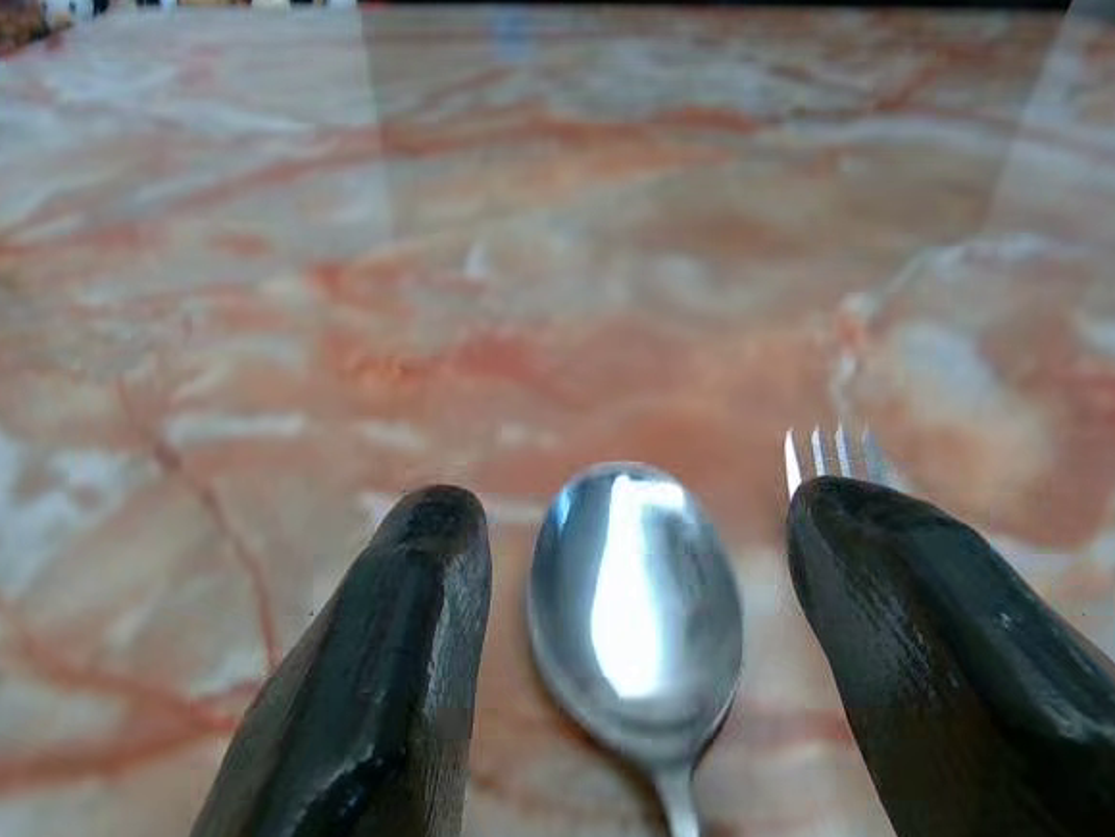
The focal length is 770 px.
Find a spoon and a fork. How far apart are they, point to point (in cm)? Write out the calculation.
Spoon: at (635, 587), depth: about 14.3 cm
Fork: at (823, 453), depth: about 18.4 cm
Difference across the image: about 5.5 cm
Depth difference = 18.4 - 14.3 = 4.1 cm
Distance = sqrt(difference across the image^2 + depth difference^2) = sqrt(5.5^2 + 4.1^2) = 6.9 cm
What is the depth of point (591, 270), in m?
0.26
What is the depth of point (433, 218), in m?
0.29
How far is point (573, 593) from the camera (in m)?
0.14
